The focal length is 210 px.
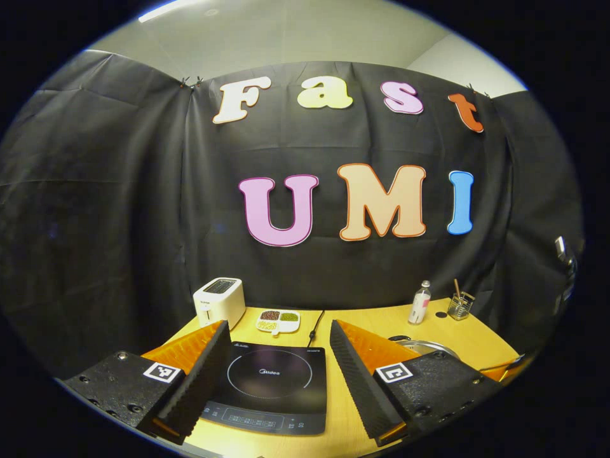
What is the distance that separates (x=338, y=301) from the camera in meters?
0.752

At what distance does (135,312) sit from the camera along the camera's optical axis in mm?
470

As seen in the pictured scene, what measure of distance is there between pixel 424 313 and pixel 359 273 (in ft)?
1.025

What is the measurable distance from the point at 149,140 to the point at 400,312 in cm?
127.5

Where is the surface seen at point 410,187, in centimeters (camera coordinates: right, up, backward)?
(39.9, 17.6, -67.2)

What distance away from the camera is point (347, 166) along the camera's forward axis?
26.28 inches

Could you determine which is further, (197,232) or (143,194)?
(197,232)

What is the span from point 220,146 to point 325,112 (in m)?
0.455

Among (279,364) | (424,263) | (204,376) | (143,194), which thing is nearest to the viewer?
(204,376)

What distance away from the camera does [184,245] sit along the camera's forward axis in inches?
29.53

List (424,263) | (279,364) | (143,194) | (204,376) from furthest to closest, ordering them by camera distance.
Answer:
(424,263)
(143,194)
(279,364)
(204,376)

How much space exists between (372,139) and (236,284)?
2.552 feet

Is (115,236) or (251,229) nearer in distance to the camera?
(115,236)

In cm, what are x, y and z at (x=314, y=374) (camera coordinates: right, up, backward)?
(3.6, -37.6, -35.3)

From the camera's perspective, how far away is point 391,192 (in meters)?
0.672

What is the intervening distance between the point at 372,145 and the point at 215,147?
0.624m

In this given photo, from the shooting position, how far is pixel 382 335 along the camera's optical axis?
1.828 feet

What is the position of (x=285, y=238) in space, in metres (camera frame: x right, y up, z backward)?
(-0.070, -0.038, -0.730)

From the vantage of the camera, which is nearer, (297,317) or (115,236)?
(115,236)

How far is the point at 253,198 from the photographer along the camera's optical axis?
72.6 cm

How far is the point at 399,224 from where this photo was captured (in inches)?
27.10

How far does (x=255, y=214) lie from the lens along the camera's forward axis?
73.2 cm

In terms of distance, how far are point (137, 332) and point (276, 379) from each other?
56.0cm
